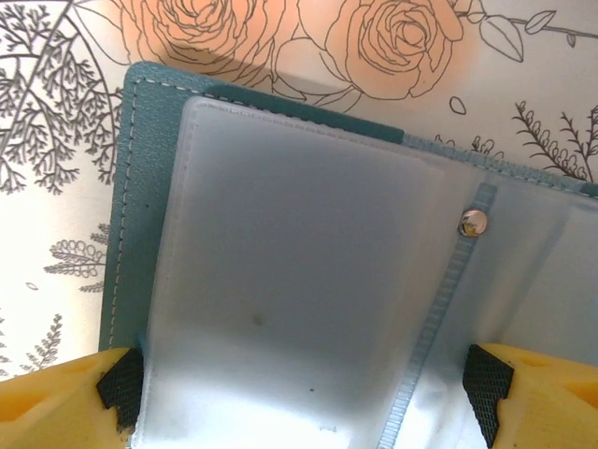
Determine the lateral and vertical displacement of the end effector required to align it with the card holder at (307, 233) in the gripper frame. Right by 0.0 centimeters; up by 3.5 centimeters.
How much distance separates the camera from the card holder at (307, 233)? About 8.3 centimeters.
